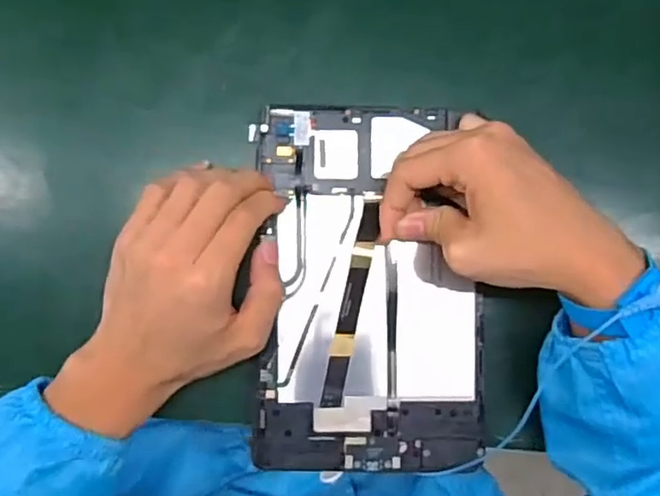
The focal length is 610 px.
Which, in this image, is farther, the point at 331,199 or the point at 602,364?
the point at 331,199

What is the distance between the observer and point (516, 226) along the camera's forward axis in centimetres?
33.6

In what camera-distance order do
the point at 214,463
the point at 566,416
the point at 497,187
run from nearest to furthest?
the point at 497,187, the point at 566,416, the point at 214,463

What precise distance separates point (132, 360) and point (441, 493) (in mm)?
216

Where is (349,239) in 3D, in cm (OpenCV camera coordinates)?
(1.3, -0.5, 40.5)

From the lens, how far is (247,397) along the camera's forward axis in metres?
0.428

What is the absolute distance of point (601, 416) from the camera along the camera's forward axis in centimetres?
35.4

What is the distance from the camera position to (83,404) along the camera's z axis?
1.160 feet

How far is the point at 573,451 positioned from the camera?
1.226 feet

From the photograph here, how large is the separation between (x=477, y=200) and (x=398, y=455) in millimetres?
178

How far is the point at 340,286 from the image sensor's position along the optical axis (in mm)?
405

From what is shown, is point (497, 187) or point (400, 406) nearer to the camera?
point (497, 187)

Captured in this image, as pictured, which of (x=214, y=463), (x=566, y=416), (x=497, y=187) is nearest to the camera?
(x=497, y=187)

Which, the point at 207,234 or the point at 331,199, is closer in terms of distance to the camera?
the point at 207,234

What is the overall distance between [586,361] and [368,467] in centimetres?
15.4

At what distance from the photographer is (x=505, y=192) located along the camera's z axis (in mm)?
335

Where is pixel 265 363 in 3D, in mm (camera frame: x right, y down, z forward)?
(-43, 77, 403)

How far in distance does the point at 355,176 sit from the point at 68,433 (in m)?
0.237

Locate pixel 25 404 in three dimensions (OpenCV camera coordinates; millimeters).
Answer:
(-181, 93, 360)

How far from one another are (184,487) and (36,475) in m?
0.167

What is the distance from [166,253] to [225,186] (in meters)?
0.051

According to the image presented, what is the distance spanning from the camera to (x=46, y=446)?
1.138 feet

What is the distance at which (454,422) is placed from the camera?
39.9 centimetres
